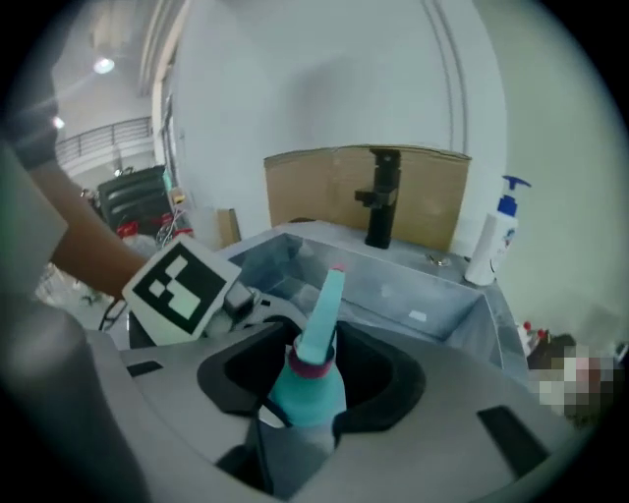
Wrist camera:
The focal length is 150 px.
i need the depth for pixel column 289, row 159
About 450 mm.

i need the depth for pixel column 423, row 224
About 291 mm.

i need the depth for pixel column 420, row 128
About 232 mm.

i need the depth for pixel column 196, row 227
About 851 mm.

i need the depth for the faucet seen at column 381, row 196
About 147 mm.

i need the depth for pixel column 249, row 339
About 69 mm.

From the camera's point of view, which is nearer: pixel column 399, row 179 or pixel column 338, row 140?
Going with pixel column 399, row 179.

